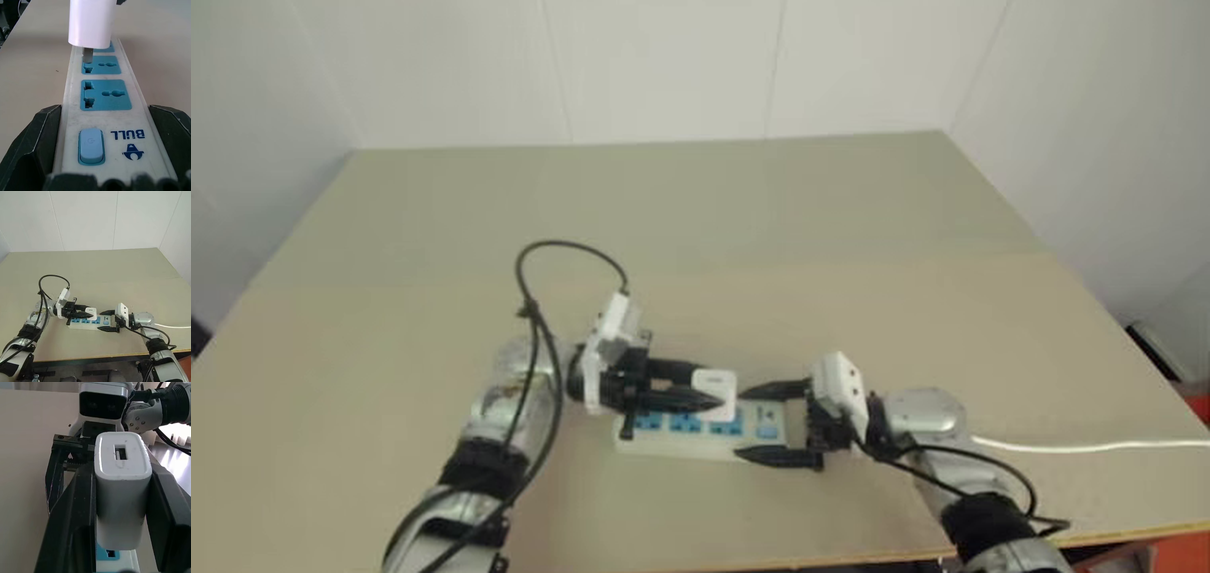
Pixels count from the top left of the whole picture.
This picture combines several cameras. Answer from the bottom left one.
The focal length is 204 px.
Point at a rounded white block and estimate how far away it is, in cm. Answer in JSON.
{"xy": [120, 483], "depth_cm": 7.7}
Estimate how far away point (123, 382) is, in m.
0.171
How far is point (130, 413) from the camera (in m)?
0.292
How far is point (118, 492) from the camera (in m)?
0.079
